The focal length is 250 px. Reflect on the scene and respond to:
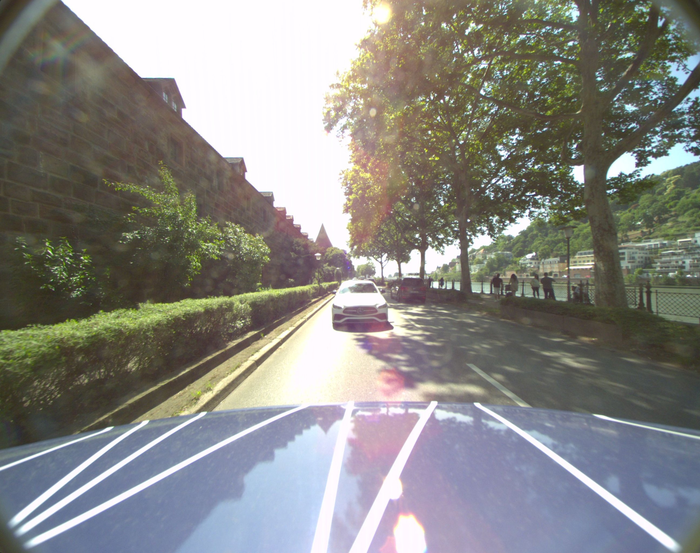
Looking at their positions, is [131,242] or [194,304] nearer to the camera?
[131,242]

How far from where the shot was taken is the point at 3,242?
5.63 metres

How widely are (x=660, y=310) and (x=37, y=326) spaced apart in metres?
18.1

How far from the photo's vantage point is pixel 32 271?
507 cm

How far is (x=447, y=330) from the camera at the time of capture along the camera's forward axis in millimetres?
7789

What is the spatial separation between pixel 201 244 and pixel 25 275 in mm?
4096

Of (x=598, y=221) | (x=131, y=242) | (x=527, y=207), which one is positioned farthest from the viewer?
(x=527, y=207)

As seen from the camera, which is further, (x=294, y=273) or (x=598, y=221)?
(x=294, y=273)

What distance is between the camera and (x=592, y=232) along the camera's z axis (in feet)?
26.3

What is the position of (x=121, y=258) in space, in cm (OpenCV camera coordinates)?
(-789, -72, 843)

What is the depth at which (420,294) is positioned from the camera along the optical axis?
1435cm

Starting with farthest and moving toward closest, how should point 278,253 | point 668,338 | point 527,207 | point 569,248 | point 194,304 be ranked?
point 278,253, point 527,207, point 194,304, point 569,248, point 668,338

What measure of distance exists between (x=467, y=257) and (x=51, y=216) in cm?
1983

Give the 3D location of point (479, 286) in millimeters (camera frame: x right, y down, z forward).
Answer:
(12132, 647, 23294)

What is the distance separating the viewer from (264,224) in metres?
22.8

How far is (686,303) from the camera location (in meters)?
7.45

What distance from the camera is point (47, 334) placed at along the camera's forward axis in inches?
249

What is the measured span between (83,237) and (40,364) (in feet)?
25.8

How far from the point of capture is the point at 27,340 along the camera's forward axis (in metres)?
5.36

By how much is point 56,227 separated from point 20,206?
2.61 feet

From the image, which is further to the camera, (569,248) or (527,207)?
(527,207)

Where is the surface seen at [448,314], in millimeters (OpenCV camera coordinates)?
(4418, 1593, 11234)

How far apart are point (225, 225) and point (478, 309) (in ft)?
46.5
